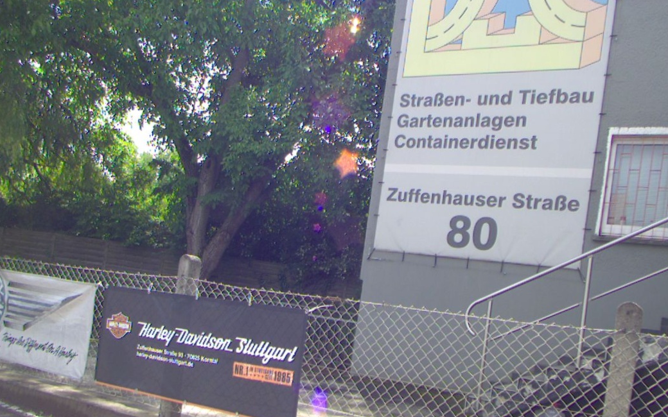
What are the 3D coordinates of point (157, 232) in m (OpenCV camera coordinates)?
(-4.97, 0.66, 17.68)

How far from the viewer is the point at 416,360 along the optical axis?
9.23 meters

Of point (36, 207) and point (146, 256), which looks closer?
point (146, 256)

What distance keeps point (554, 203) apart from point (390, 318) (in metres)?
2.82

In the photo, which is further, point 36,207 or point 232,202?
point 36,207

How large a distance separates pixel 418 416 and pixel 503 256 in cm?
291

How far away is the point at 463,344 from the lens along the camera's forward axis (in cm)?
900

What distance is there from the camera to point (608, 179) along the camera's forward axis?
28.1 feet

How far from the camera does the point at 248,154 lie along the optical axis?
14613 mm

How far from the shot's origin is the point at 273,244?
2048 cm

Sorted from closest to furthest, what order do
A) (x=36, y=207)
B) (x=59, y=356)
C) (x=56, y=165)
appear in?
(x=59, y=356) < (x=36, y=207) < (x=56, y=165)

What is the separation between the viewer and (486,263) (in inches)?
358

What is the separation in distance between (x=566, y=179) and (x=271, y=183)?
996 centimetres

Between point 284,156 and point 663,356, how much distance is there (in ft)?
42.8

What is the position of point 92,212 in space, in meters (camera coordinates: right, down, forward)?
(-7.05, 0.13, 18.34)

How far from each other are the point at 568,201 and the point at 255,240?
9.97m

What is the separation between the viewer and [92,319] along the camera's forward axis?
17.2 feet

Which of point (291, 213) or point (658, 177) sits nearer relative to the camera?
point (658, 177)

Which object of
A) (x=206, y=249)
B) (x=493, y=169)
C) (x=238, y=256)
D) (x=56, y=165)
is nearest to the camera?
(x=493, y=169)

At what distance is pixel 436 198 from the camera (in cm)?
959

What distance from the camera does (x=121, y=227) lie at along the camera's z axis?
58.6 feet

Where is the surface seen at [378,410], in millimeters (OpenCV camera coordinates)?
(506, 2208, 6999)

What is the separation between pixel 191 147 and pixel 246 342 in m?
13.0
